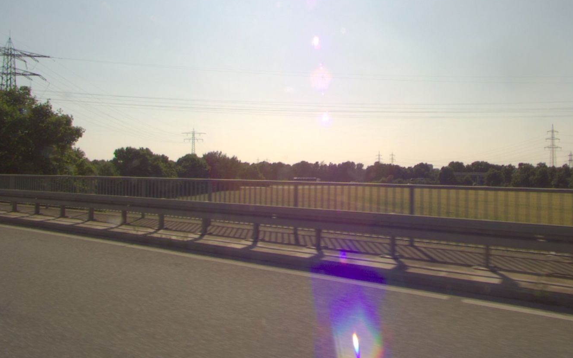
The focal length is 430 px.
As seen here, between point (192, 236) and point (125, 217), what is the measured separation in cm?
268

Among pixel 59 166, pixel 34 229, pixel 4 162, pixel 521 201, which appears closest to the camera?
pixel 521 201

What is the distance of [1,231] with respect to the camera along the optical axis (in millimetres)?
9887

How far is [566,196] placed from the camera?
555cm

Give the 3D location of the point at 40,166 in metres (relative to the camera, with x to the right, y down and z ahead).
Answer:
(-13.82, -0.71, 25.71)

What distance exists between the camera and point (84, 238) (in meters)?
8.89

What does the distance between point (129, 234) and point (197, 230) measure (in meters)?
1.29

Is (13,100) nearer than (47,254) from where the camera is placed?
No

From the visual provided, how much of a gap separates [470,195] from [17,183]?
15.1 m

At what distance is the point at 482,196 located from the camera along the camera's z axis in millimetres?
6284

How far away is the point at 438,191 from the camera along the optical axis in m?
6.70

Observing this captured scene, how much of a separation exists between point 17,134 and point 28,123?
837 mm

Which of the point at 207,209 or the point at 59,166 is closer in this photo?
the point at 207,209

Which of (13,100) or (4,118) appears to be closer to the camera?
(4,118)

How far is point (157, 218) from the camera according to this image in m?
11.0

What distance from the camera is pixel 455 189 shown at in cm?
649

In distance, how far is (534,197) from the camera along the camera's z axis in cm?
585

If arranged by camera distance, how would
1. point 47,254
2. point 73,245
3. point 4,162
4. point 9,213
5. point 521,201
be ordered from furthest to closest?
1. point 4,162
2. point 9,213
3. point 73,245
4. point 47,254
5. point 521,201

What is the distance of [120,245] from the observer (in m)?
8.04

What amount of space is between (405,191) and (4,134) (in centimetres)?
2427

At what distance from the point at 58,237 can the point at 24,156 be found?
2027cm

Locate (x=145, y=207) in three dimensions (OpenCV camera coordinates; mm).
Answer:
(-2872, 554, 9172)

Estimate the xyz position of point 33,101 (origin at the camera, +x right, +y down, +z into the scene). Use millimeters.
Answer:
(-15289, -4555, 27423)
